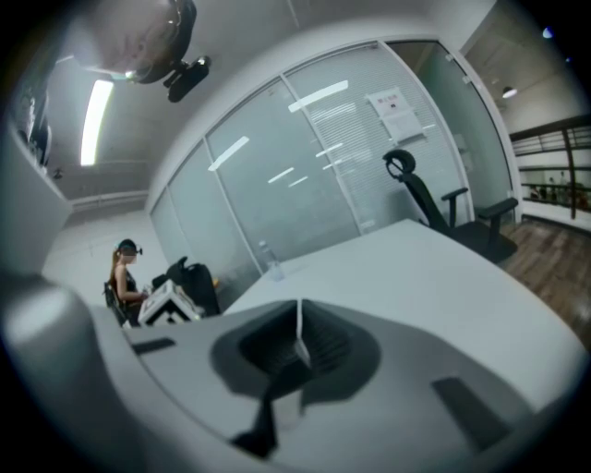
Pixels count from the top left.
Operator: Farther one, pixel x=203, y=247 or pixel x=307, y=125?
Options: pixel x=203, y=247 | pixel x=307, y=125
Robot: pixel x=203, y=247
Operator: Which is nearer in depth, pixel x=237, y=152 or pixel x=234, y=235?
Options: pixel x=237, y=152 | pixel x=234, y=235
Robot: pixel x=237, y=152
Operator: which is deeper pixel x=308, y=260 or pixel x=318, y=230
Options: pixel x=308, y=260 | pixel x=318, y=230
Robot: pixel x=318, y=230
